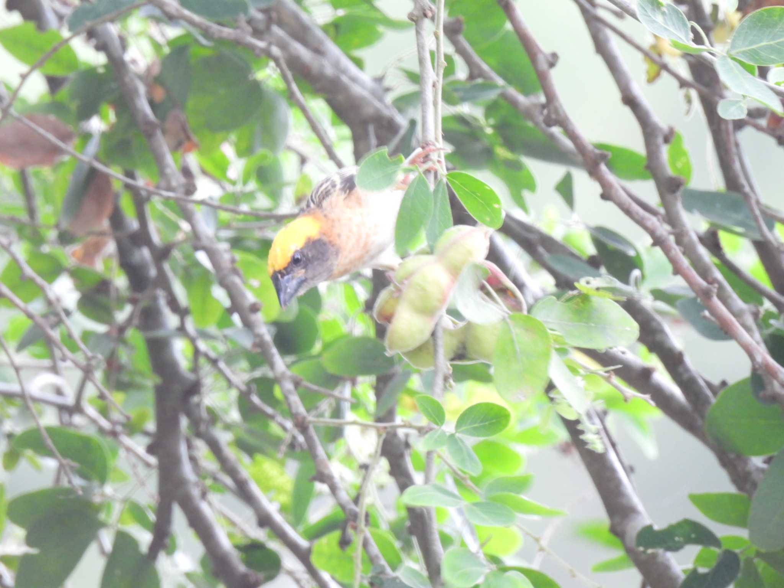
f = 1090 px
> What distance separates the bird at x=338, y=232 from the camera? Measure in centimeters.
Somewhere near 59.6 cm.
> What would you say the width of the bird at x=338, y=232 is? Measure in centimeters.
Probably around 5.2 cm.
